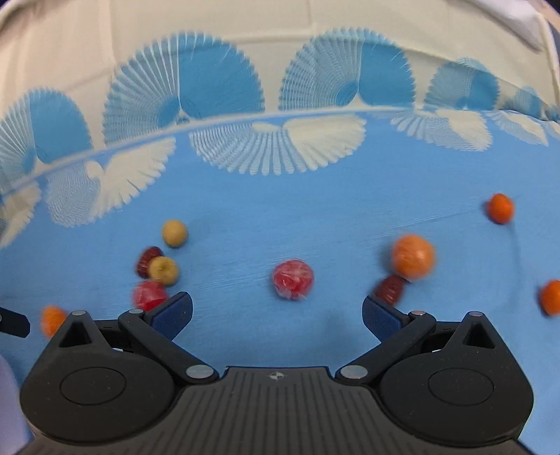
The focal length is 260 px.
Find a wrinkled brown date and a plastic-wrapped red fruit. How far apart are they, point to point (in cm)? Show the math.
Wrinkled brown date: pixel (389, 289), depth: about 18.7 cm
Plastic-wrapped red fruit: pixel (292, 277), depth: about 19.1 cm
Difference in the image plane: about 7.7 cm
Depth difference = 19.1 - 18.7 = 0.4 cm
Straight-line distance = sqrt(difference in the image plane^2 + depth difference^2) = sqrt(7.7^2 + 0.4^2) = 7.7 cm
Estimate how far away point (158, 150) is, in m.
0.372
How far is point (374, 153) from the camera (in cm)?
32.7
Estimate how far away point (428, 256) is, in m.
0.186
